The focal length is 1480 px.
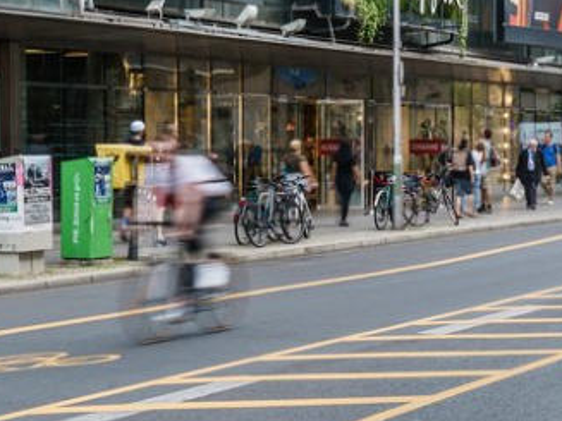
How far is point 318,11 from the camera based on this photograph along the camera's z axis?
32.3m

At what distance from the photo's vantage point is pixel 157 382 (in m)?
10.1

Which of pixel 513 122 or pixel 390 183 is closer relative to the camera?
pixel 390 183

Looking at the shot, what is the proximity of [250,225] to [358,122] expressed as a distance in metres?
14.1

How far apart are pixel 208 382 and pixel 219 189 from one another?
9.96 feet

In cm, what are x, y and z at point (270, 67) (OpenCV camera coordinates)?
(-24, -330, 3434)

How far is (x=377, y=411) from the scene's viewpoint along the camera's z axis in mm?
8732

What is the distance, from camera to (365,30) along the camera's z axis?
33.6 metres

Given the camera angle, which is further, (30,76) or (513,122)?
(513,122)

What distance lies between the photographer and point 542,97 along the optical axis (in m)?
49.1

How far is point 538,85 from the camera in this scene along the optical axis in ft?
157

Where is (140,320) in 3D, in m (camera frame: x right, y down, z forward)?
(-1.15, 0.90, 12.27)

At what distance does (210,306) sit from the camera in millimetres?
12801

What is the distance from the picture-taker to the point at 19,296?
17.2 m

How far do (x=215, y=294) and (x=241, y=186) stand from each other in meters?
20.6

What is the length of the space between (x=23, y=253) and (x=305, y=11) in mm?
14912

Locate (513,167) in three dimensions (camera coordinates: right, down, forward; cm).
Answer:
(738, -137, 4682)

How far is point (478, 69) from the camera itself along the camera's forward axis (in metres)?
40.1

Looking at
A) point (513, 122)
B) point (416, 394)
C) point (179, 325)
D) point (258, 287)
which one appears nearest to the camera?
point (416, 394)

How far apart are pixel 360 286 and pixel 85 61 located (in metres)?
12.8

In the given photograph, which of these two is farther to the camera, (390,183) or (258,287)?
(390,183)

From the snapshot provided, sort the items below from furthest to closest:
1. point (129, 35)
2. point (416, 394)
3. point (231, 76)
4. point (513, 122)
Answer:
point (513, 122), point (231, 76), point (129, 35), point (416, 394)

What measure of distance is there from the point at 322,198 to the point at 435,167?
4192 millimetres
